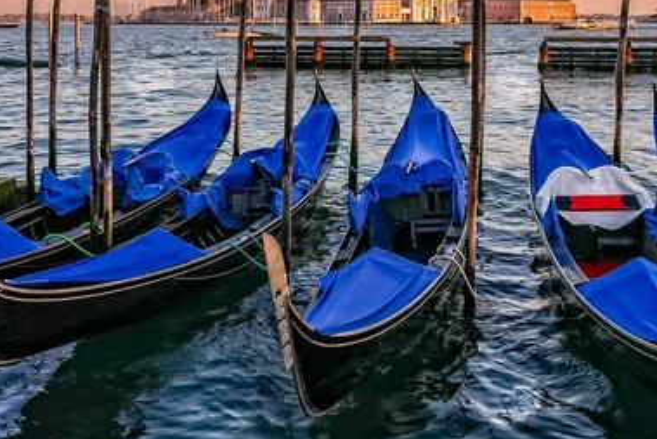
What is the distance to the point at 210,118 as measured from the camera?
9.72 m

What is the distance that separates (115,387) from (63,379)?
304mm

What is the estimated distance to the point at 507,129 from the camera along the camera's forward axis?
50.4 ft

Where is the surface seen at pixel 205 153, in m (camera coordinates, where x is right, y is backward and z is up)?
(-1.17, -9.25, 0.63)

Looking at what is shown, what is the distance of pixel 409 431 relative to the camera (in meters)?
4.56

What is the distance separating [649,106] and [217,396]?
1504 centimetres

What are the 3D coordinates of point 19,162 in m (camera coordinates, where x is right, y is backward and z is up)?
(-3.79, -11.98, 0.71)

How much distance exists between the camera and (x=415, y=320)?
5.55 meters

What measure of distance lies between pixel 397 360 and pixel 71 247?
2.43m

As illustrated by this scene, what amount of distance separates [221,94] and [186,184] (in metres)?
2.12

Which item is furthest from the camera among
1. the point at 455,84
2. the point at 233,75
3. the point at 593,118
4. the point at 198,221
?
the point at 233,75

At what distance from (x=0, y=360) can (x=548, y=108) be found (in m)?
5.86

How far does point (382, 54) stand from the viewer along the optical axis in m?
25.1

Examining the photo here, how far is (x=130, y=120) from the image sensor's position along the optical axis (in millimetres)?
17232

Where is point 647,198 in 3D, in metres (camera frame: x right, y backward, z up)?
(2.17, -6.54, 0.14)

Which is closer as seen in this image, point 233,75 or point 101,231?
point 101,231

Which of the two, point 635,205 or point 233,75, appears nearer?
point 635,205

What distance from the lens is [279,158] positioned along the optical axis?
8202 millimetres

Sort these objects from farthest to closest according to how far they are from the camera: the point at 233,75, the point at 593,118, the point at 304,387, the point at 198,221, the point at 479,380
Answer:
the point at 233,75, the point at 593,118, the point at 198,221, the point at 479,380, the point at 304,387

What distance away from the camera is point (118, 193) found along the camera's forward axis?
7.99m

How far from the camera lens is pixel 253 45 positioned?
2595 cm

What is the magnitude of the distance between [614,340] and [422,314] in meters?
1.22

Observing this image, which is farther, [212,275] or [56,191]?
[56,191]
